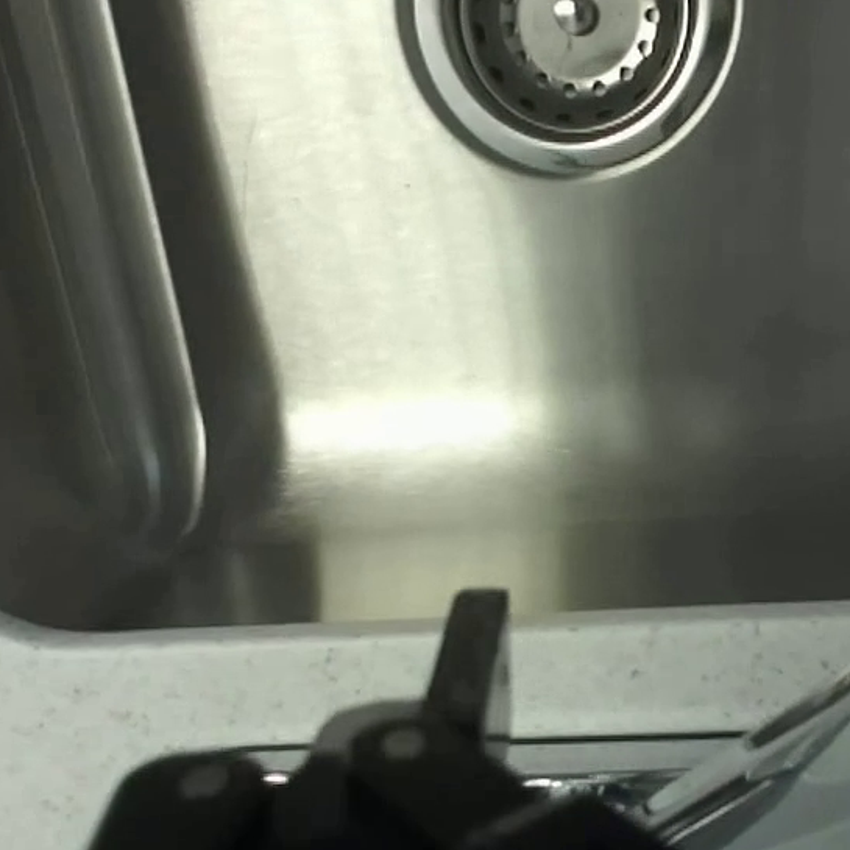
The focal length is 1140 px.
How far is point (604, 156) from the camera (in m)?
0.426
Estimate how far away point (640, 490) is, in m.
0.453
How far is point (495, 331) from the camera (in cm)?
44.6
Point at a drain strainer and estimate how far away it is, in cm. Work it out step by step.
Pixel: (574, 7)
Edge pixels: (417, 45), (733, 45)
Apparent size = 733 - 417 = 316 px
True size ≈ 11.4 cm
Distance from the camera = focal length × true size / apparent size = 1140 × 11.4 / 316 = 41.1 cm
